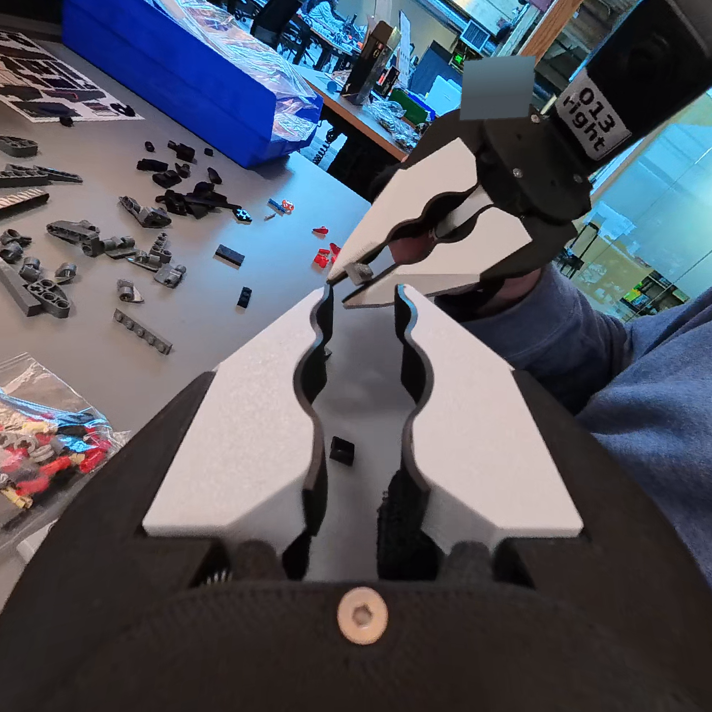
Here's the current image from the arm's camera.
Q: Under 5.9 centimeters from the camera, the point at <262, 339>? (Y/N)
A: N
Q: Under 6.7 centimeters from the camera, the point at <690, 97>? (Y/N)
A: N
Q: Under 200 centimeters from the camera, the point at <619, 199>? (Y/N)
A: N
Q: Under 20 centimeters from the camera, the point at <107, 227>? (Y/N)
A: N
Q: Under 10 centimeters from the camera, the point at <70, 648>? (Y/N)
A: Y
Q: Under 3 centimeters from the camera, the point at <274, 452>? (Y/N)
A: N
